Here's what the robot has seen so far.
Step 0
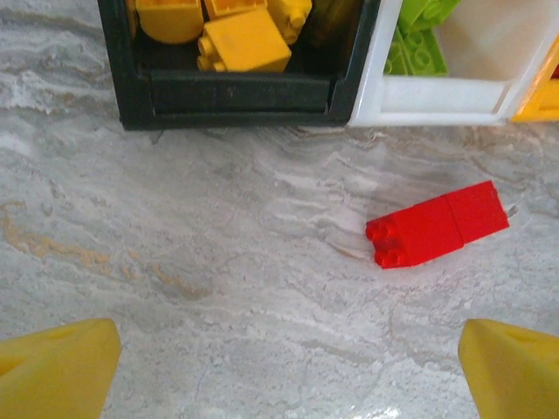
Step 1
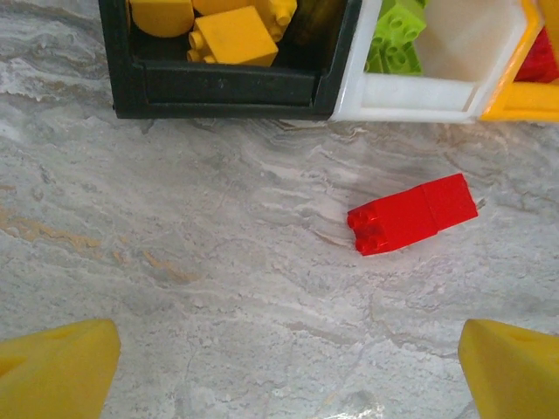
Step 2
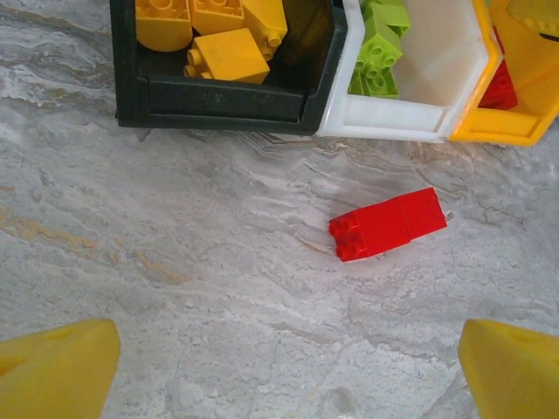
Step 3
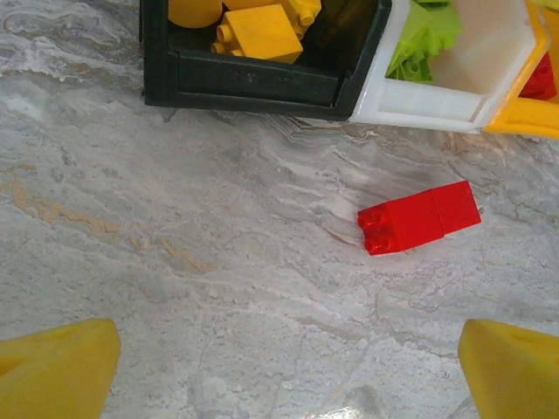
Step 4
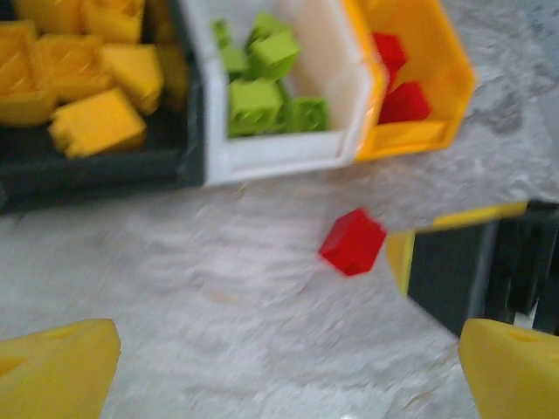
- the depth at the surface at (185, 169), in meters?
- Approx. 0.207 m
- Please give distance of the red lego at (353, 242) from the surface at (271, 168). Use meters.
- Approx. 0.080 m
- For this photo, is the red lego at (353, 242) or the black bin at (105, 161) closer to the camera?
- The black bin
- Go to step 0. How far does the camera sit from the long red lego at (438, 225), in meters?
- Approx. 0.196 m
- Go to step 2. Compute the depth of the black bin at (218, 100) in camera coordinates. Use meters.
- Approx. 0.193 m
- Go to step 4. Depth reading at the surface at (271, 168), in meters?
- Approx. 0.240 m
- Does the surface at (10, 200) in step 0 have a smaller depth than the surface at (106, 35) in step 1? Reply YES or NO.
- NO
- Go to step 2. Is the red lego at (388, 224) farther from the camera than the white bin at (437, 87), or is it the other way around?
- The white bin
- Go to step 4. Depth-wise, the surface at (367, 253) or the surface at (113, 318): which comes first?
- The surface at (113, 318)
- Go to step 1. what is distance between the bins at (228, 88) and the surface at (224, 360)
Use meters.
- Approx. 0.145 m
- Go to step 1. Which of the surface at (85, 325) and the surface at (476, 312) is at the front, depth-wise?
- The surface at (85, 325)
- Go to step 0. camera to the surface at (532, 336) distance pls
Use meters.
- Approx. 0.078 m
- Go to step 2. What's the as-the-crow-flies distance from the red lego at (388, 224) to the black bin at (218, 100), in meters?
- Approx. 0.134 m
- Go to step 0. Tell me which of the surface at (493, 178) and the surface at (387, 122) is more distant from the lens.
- The surface at (493, 178)
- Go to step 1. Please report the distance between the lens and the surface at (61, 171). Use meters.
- Approx. 0.179 m
